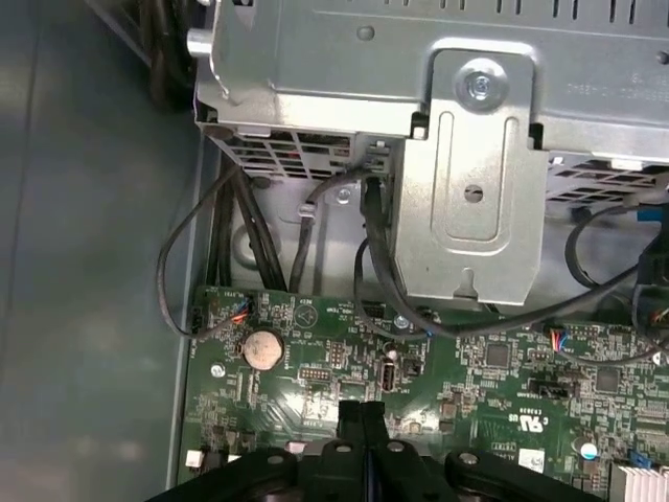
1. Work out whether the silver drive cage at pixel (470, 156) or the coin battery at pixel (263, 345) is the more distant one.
the coin battery
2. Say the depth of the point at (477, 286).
137 mm
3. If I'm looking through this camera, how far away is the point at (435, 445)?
216 mm
